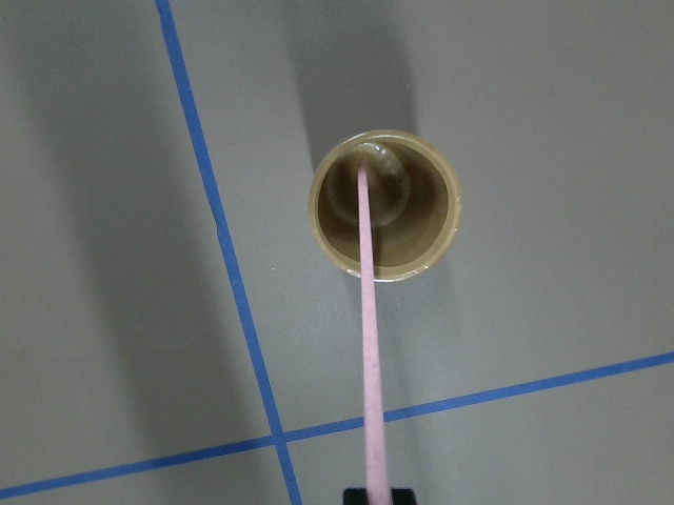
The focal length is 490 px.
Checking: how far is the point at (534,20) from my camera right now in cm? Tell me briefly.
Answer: The point at (534,20) sits 35.8 cm from the camera.
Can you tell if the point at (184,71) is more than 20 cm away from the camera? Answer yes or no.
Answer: Yes
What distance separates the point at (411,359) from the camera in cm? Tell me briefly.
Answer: The depth of the point at (411,359) is 41.8 cm.
